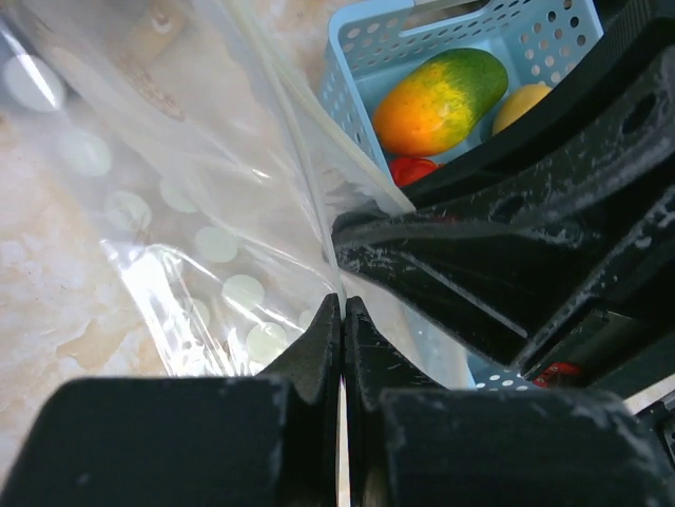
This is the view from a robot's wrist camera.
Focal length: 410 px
### Is point (37, 96) or is point (524, 139) the farther one from the camera?
point (37, 96)

### Depth check: which is nearer the camera, point (206, 226) or point (582, 284)?
point (582, 284)

### How far away does point (200, 86) sit from the point where this was shot? No need to be exact. Don't use digits.
three hundred five millimetres

### Checking: how far is point (659, 196) from my camera right now? No need to be exact. Don't use digits.
seventy-four millimetres

### Taking depth into account, what's the distance between point (206, 226) and point (582, 284)? No need to be exact. Don't use digits.
two hundred sixty millimetres

### Estimate the distance between the camera and point (29, 339). No need to be exact. Don't use digits.
two hundred sixty-six millimetres

